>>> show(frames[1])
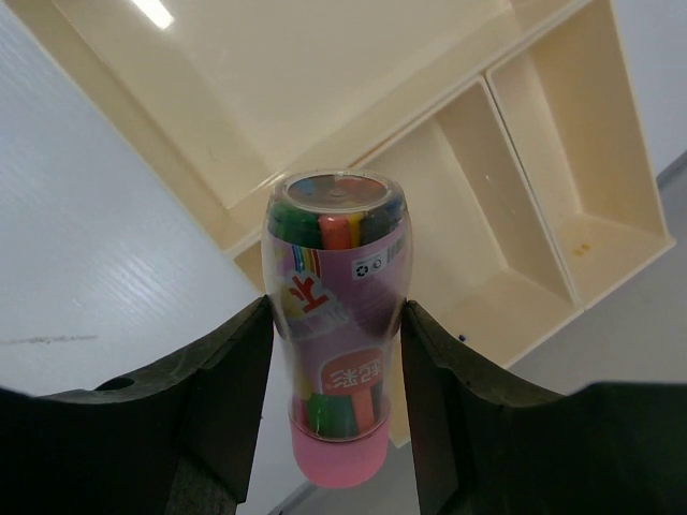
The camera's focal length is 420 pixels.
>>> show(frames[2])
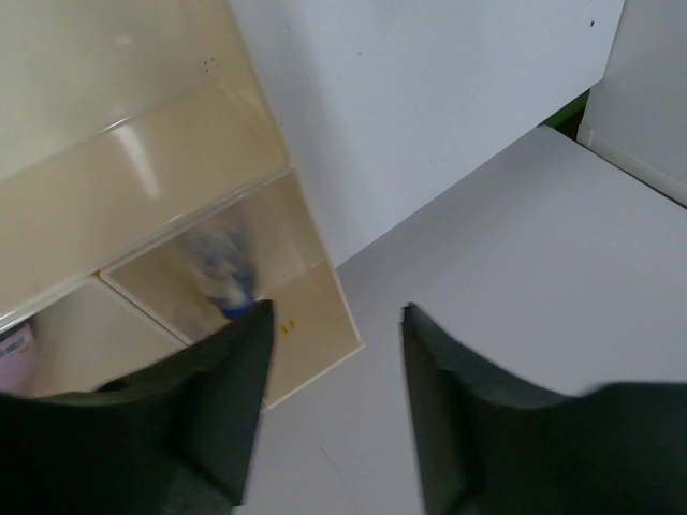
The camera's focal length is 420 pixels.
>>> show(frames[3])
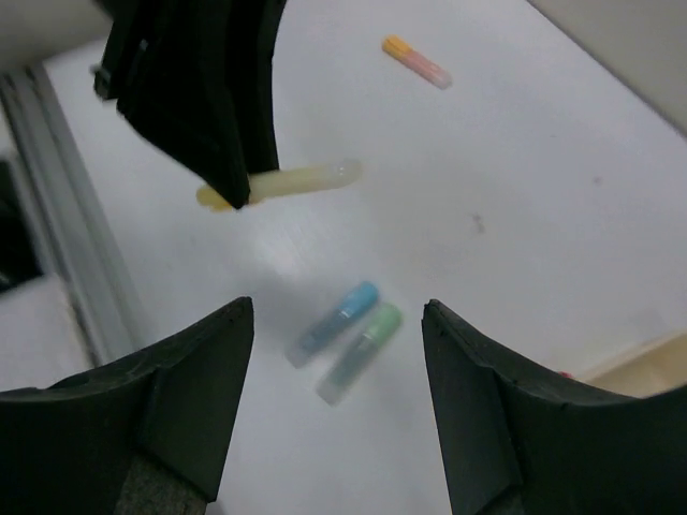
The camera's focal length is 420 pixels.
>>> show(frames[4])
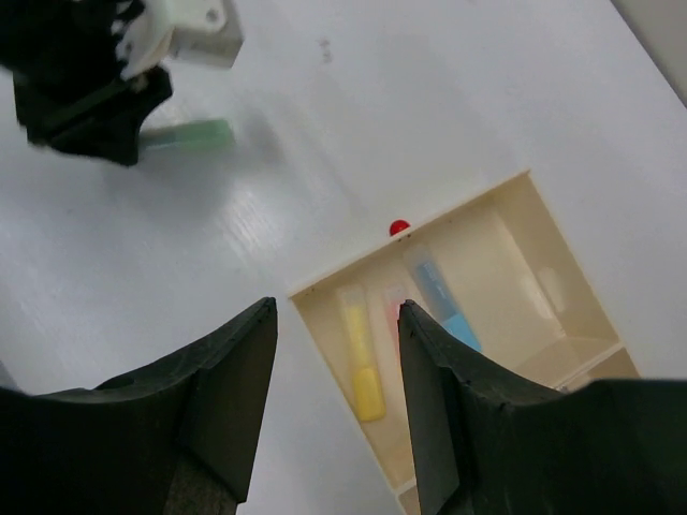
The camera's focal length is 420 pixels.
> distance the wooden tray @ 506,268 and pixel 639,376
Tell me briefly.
5.5 inches or so.
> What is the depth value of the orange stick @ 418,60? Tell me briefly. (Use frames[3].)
Roughly 23.7 inches from the viewpoint.
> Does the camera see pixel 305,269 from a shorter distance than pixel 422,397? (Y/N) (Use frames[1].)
N
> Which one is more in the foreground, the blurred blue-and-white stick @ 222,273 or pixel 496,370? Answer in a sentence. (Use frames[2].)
The closer one is pixel 496,370.
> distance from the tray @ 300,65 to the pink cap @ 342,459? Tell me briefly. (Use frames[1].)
Around 7.9 inches, point to point.
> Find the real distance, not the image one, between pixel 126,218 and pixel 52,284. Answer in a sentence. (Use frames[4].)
The distance is about 3.2 inches.
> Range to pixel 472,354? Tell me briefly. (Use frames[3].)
Somewhere near 3.7 inches.
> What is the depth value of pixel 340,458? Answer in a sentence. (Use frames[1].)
The camera is 5.9 inches from pixel 340,458.
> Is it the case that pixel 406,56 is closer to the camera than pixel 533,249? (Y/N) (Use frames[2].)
Y
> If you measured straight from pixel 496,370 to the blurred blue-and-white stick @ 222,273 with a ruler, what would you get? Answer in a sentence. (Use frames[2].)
I'd say 8.3 inches.
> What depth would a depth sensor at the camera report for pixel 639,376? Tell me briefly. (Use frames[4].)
13.8 inches from the camera.
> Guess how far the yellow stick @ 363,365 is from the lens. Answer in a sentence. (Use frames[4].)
It's roughly 14.4 inches from the lens.
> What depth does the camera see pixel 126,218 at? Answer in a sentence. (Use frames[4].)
It's roughly 14.3 inches from the lens.
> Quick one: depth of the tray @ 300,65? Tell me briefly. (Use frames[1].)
Estimated at 9.2 inches.
